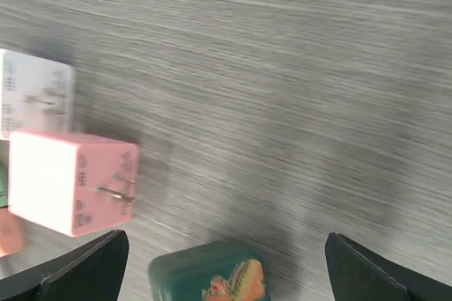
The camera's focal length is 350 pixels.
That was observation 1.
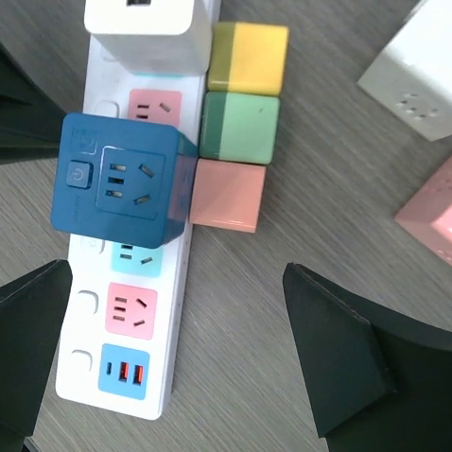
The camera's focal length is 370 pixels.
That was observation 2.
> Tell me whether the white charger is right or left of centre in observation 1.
left
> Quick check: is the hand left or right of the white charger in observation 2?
left
